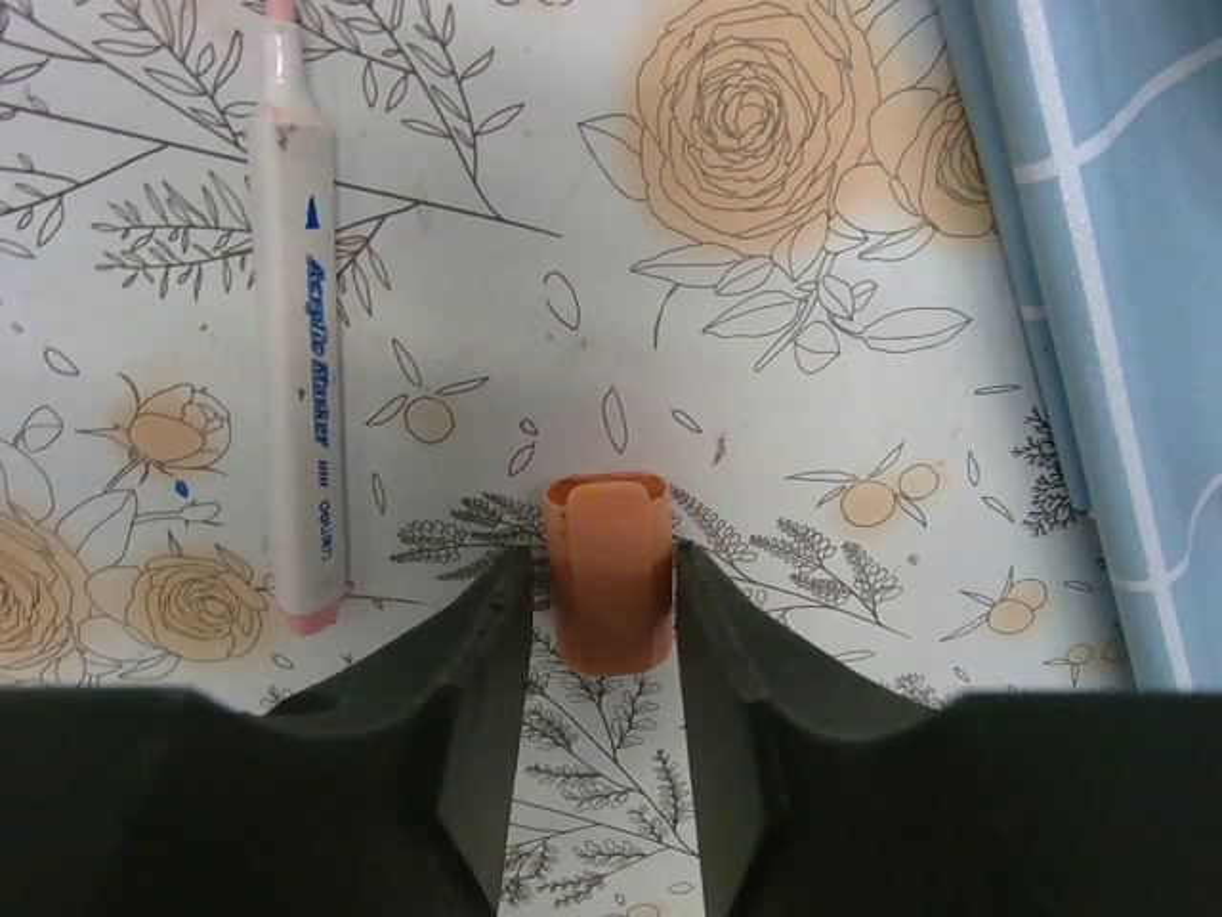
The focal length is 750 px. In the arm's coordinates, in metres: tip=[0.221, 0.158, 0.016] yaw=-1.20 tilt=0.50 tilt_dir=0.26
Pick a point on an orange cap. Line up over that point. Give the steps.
Orange cap: at (608, 520)
Where the gripper would land: (604, 563)
Gap right in the image ≈ 0.001 m
Gap up in the image ≈ 0.014 m
Image right, in the arm's axes = (cos(yaw), sin(yaw)) = (cos(-1.20), sin(-1.20)) = (0.362, -0.932)
Image up, in the arm's axes = (-sin(yaw), cos(yaw)) = (0.932, 0.362)
Move = gap right × image right + gap up × image up = 0.001 × (0.362, -0.932) + 0.014 × (0.932, 0.362) = (0.013, 0.004) m
Goal = tip + move = (0.221, 0.158) + (0.013, 0.004) = (0.234, 0.162) m
Distance to move = √(0.013² + 0.004²) = 0.014 m
Lined up before moving (within 0.02 m)? 0.014 < 0.02, so yes
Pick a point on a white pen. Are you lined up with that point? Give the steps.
White pen: at (291, 132)
Where the gripper would land: (604, 563)
Gap right in the image ≈ -0.047 m
Gap up in the image ≈ 0.078 m
Image right, in the arm's axes = (cos(yaw), sin(yaw)) = (cos(-1.20), sin(-1.20)) = (0.362, -0.932)
Image up, in the arm's axes = (-sin(yaw), cos(yaw)) = (0.932, 0.362)
Move = gap right × image right + gap up × image up = -0.047 × (0.362, -0.932) + 0.078 × (0.932, 0.362) = (0.056, 0.072) m
Goal = tip + move = (0.221, 0.158) + (0.056, 0.072) = (0.277, 0.230) m
Distance to move = √(0.056² + 0.072²) = 0.091 m
Lined up (within 0.02 m)? 0.091 ≥ 0.02, so no
